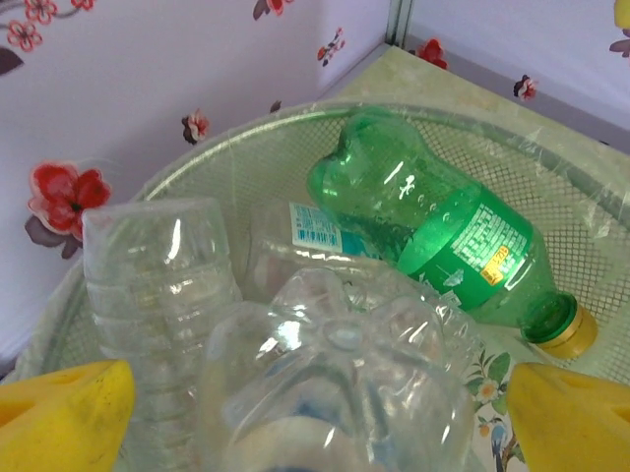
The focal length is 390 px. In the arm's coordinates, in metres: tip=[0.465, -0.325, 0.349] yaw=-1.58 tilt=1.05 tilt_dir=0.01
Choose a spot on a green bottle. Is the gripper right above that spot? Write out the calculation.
Green bottle: pixel (433, 221)
Going straight down, the gripper lands at: (321, 389)
Gap right in the picture ≈ 0.049 m
Gap up in the picture ≈ 0.072 m
Picture right, in the arm's axes = (cos(yaw), sin(yaw)) = (cos(-1.58), sin(-1.58)) = (-0.009, -1.000)
Picture up, in the arm's axes = (-sin(yaw), cos(yaw)) = (1.000, -0.009)
Move = gap right * picture right + gap up * picture up = 0.049 * (-0.009, -1.000) + 0.072 * (1.000, -0.009) = (0.072, -0.050) m
Goal = tip + move = (0.465, -0.325) + (0.072, -0.050) = (0.537, -0.375) m
Length of the move = sqrt(0.072^2 + (-0.050)^2) = 0.088 m
Lined up (within 0.02 m)? 0.088 >= 0.02, so no
